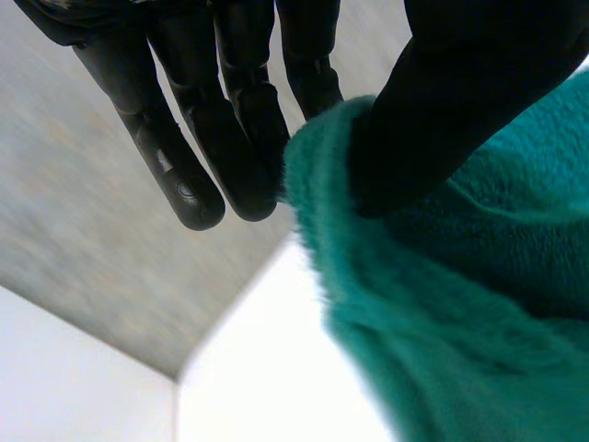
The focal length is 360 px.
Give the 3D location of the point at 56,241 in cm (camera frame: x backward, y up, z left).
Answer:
(-62.3, -3.1, 41.5)

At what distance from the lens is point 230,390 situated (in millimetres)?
548

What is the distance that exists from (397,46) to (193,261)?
1.960 ft

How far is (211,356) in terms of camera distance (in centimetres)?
67.2

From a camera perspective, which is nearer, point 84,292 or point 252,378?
point 252,378

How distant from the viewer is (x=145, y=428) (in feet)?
1.868

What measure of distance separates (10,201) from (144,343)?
34.4 centimetres

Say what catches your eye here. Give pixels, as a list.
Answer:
- towel (460, 305)

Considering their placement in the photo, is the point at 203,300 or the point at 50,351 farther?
the point at 203,300

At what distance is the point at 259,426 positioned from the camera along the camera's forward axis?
0.449m

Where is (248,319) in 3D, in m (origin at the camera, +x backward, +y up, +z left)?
(-0.648, -0.172, 0.083)

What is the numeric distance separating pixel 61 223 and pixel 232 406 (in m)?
0.423

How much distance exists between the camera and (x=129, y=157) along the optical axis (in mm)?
630

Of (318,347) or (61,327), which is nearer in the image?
(318,347)

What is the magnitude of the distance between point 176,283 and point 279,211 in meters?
0.246

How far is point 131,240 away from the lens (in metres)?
0.660

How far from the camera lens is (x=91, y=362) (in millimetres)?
607

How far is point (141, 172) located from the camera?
64.1 centimetres
